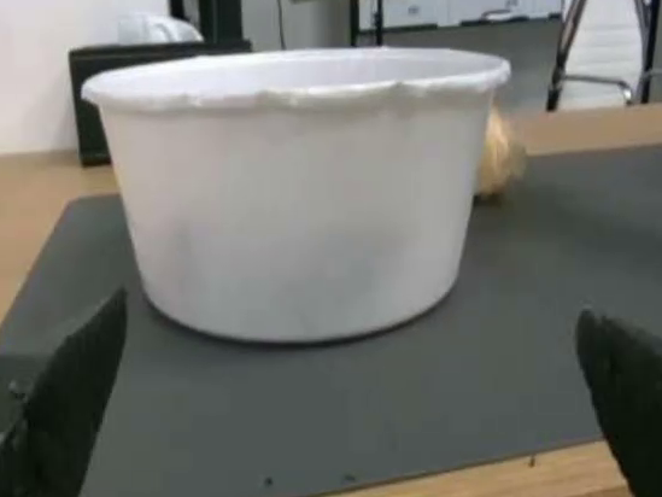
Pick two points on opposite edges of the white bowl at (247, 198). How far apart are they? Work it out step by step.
Actual size: about 17.3 cm
Edge pixels: (124, 204), (473, 188)
Size in pixels = sqrt((473 - 124)^2 + (204 - 188)^2) = 349 px
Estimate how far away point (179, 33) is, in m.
0.690
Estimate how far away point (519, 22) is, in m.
2.884
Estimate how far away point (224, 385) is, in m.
0.258
